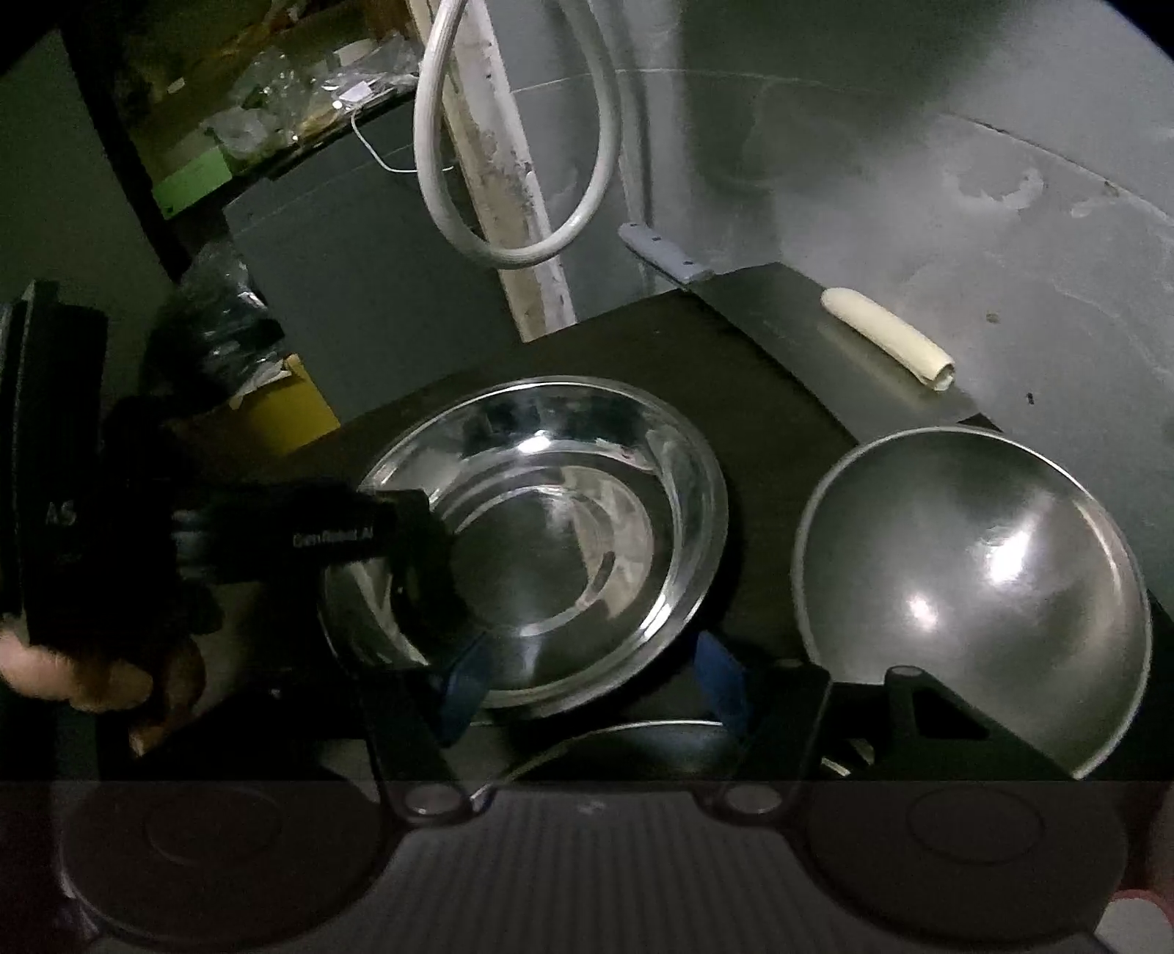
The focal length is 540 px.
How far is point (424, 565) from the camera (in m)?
0.224
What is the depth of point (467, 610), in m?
0.201
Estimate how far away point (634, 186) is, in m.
0.483
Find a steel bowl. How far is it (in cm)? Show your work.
Location: (580, 501)
Opposite edges: (457, 588), (711, 449)
Size in the image = sqrt((711 - 457)**2 + (588 - 449)**2) = 290 px
Physical size ~ 11.5 cm
Distance from the camera = focal length * physical size / size in the image = 540 * 11.5 / 290 = 21.4 cm
